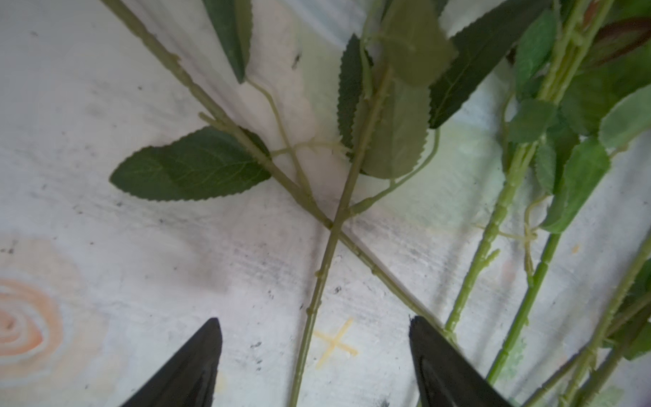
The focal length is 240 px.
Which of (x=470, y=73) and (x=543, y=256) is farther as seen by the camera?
(x=543, y=256)

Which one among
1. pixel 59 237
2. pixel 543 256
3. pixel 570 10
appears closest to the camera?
pixel 59 237

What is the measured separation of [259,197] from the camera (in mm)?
108

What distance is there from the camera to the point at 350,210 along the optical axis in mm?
117

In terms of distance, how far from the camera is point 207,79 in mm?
93

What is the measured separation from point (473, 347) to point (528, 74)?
0.510ft

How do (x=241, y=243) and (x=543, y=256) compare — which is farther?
(x=543, y=256)

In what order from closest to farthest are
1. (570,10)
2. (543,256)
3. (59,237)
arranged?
(59,237), (570,10), (543,256)

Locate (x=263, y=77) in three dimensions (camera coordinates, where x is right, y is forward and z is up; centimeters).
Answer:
(-2.6, 9.9, 5.0)

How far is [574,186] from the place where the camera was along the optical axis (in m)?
0.14

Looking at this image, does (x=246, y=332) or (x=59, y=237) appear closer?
(x=59, y=237)

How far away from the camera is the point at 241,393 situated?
0.408ft

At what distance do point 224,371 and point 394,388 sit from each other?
0.10 meters

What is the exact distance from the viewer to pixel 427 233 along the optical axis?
13.9 centimetres

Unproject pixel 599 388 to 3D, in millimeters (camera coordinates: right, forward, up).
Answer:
(201, 188, -127)

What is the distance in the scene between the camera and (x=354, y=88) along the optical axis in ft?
0.34

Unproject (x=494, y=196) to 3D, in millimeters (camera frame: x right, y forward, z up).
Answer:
(99, 145, 4)

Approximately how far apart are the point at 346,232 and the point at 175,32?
0.348 feet

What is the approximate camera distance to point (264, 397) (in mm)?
129

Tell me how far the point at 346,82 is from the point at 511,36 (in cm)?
6.0

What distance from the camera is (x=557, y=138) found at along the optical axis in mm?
135

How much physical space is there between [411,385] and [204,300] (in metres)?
0.14

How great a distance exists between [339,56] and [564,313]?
0.760ft
